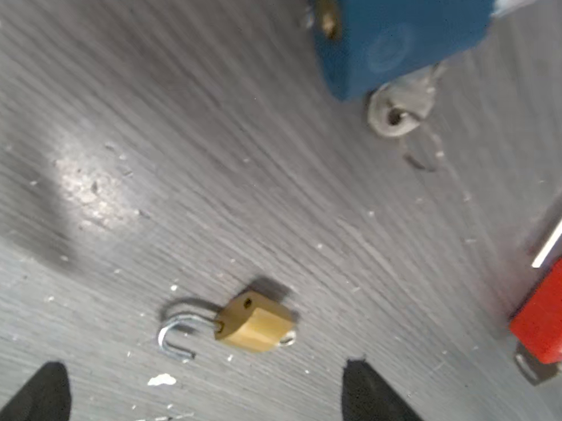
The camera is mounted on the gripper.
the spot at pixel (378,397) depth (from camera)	0.088 meters.
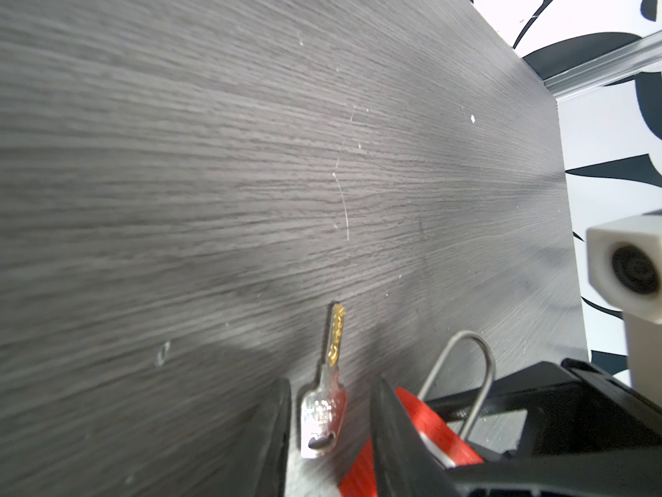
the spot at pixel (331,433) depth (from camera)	0.114 meters.
